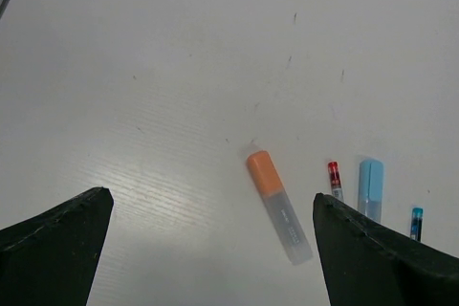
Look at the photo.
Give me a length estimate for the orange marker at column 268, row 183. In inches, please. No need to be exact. about 5 inches
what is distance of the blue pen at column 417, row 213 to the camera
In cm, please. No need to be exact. about 40 centimetres
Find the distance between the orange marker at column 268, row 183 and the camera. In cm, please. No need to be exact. about 37 centimetres
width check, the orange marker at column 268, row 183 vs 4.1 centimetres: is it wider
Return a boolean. false
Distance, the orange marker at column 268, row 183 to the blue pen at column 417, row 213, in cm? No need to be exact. about 17 centimetres
